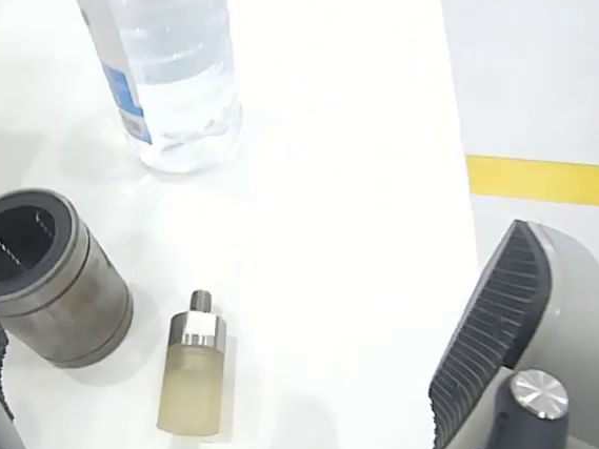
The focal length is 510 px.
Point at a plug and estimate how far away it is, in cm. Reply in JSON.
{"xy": [197, 373], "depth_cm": 20.7}
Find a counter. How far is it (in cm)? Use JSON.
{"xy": [345, 59], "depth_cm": 32.9}
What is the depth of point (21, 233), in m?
0.20
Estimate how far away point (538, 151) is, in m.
1.04
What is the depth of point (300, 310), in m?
0.23
